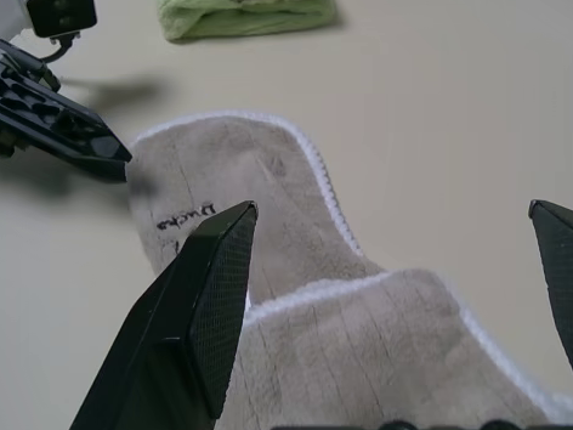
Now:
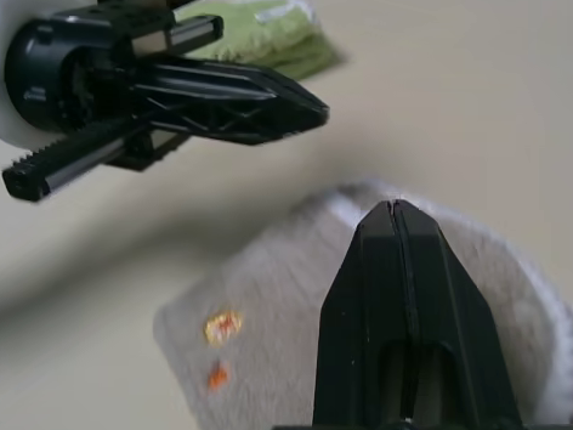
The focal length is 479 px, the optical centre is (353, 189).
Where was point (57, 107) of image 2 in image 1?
moved
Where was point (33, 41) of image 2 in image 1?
moved
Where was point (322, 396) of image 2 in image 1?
on the gripper
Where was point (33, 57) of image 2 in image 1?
moved
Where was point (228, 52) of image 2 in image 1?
out of view
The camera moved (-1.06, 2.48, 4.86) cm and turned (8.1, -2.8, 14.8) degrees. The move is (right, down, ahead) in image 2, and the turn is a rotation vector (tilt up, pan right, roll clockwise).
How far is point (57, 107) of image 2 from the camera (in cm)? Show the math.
Same point in image 1: it moved, so can't triangulate
Estimated depth ≈ 20.3 cm
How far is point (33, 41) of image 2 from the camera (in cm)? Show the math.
Same point in image 1: it moved, so can't triangulate
Estimated depth ≈ 20.4 cm
